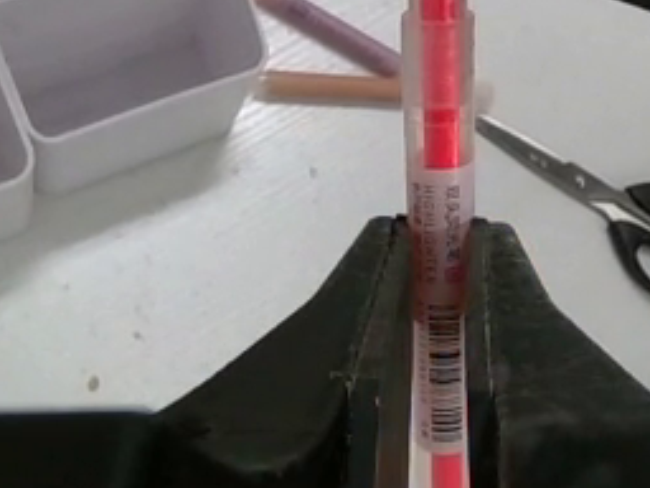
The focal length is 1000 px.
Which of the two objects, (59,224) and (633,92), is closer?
(59,224)

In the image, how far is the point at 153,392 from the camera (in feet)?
1.389

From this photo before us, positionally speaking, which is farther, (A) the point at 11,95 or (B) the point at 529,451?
(A) the point at 11,95

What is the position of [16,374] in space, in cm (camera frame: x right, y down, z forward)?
(-11.7, 4.9, 41.4)

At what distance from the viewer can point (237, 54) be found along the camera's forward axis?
1.377 feet

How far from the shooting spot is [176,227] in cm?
44.2

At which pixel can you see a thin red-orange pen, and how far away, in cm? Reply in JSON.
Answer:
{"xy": [435, 69], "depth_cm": 12.9}

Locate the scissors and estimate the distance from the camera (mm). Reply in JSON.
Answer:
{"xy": [646, 222], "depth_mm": 492}

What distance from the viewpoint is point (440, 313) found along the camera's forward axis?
140mm

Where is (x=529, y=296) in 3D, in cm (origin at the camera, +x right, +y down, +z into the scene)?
(2.2, 0.6, 10.8)

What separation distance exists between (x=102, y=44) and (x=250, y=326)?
0.433 feet

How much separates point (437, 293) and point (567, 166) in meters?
0.370

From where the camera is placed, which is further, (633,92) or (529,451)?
(633,92)

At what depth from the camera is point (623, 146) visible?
1.661 feet

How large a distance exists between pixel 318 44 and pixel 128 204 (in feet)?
0.386

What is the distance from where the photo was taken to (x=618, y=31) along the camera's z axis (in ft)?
1.722

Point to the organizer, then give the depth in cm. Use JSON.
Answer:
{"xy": [153, 120], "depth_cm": 39.4}

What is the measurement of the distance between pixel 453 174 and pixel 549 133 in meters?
0.378

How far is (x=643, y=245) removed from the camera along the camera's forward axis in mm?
490

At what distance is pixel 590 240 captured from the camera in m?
0.487
